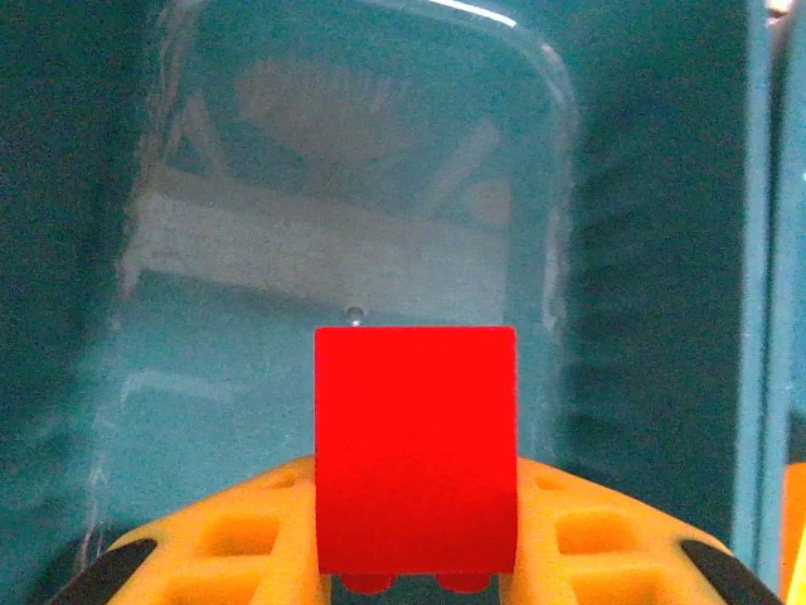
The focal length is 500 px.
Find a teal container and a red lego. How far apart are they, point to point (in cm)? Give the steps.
Teal container: at (655, 315), depth: about 13.3 cm
Red lego: at (416, 454), depth: about 6.8 cm
Offset in the image plane: about 6.9 cm
Depth offset = 13.3 - 6.8 = 6.5 cm
Distance = sqrt(offset in the image plane^2 + depth offset^2) = sqrt(6.9^2 + 6.5^2) = 9.5 cm
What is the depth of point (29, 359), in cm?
10.9
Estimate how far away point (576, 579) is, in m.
0.06
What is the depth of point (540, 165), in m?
0.17
